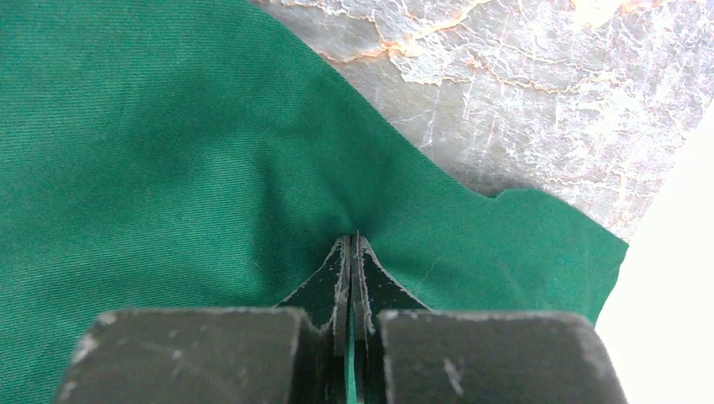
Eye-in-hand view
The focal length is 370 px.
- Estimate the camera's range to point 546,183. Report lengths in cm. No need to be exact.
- 20 cm.
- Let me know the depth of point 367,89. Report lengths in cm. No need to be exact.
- 14 cm.
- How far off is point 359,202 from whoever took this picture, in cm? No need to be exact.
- 15 cm.
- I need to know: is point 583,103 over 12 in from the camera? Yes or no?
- No.
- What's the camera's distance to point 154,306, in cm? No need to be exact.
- 13 cm.
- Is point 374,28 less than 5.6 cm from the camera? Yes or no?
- No.
